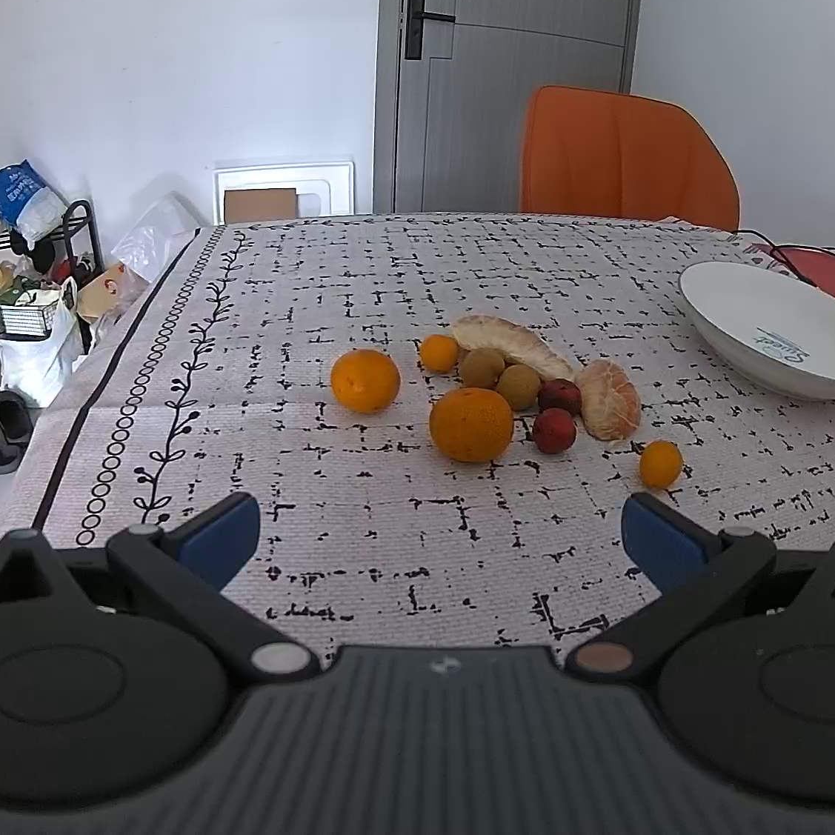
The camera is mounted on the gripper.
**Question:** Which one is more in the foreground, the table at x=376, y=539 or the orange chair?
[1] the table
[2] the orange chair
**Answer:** [1] the table

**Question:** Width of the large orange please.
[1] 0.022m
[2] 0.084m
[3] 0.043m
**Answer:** [3] 0.043m

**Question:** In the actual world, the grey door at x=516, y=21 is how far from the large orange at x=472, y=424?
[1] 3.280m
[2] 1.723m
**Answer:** [2] 1.723m

